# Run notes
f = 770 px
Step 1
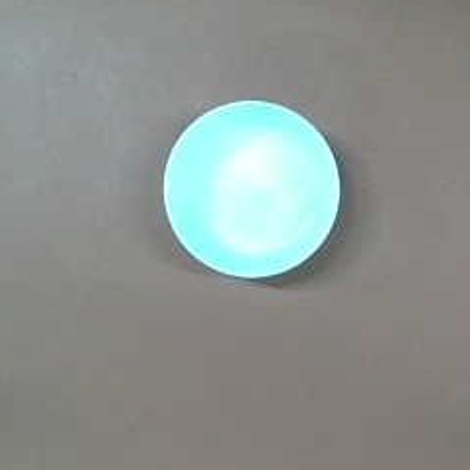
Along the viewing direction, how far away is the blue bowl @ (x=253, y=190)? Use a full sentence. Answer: The z-distance from the camera to the blue bowl @ (x=253, y=190) is 558 mm.
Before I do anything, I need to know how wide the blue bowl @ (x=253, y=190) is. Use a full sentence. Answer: Edge to edge, the blue bowl @ (x=253, y=190) spans 124 mm.
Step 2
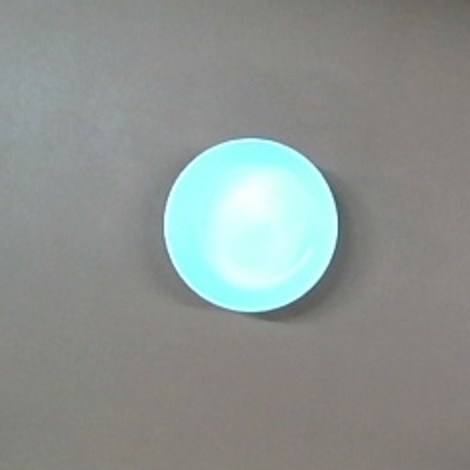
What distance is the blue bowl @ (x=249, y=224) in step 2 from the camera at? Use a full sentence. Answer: Measured from the camera, the blue bowl @ (x=249, y=224) in step 2 is 566 mm away.
